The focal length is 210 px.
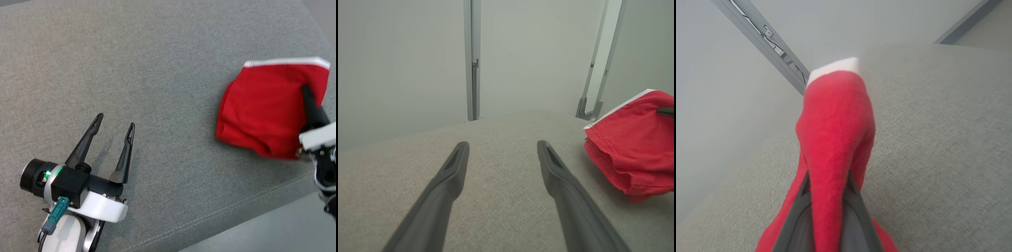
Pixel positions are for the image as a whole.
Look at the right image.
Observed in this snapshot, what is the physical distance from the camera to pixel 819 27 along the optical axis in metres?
0.67

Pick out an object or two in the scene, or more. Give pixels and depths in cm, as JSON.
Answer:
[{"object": "cushion", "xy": [980, 165], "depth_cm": 16.7}]

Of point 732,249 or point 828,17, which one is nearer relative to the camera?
point 732,249

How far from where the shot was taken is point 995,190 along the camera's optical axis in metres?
0.15

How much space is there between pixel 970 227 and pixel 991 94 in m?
0.13

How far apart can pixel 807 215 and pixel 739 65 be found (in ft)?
2.15

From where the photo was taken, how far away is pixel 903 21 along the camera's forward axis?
0.77 meters

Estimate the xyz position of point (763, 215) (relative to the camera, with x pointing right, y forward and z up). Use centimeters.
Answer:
(-10.5, 25.9, -11.6)

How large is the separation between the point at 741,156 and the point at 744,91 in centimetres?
22.9

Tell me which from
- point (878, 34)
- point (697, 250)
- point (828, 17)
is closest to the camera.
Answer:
point (697, 250)

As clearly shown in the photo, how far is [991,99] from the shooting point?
0.677 feet

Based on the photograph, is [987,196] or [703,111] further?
[703,111]

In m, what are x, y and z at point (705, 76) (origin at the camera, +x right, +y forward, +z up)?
(-0.400, 0.590, 0.143)

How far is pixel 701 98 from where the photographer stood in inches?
23.77

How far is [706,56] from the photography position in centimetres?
57.5

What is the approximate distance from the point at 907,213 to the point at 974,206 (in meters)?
0.05

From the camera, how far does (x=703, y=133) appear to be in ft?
2.10

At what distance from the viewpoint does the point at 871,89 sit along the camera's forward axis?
33.1 cm
